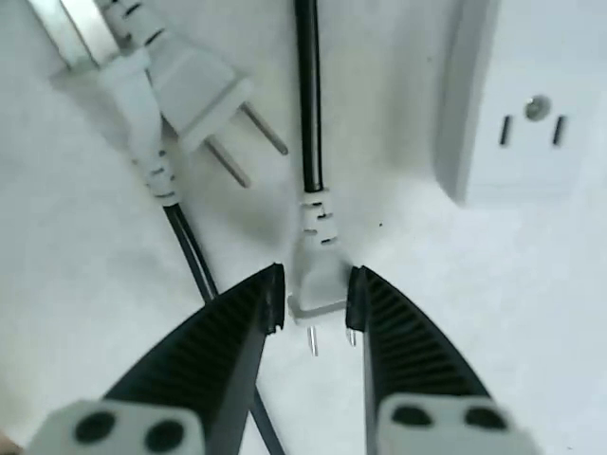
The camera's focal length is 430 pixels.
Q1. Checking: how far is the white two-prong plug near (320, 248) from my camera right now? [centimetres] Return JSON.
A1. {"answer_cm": 13.1}

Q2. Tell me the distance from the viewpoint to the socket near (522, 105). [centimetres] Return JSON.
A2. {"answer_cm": 10.9}

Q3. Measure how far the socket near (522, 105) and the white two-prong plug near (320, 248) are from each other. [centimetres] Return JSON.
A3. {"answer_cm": 6.7}

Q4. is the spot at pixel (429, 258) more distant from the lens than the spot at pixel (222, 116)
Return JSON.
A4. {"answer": true}

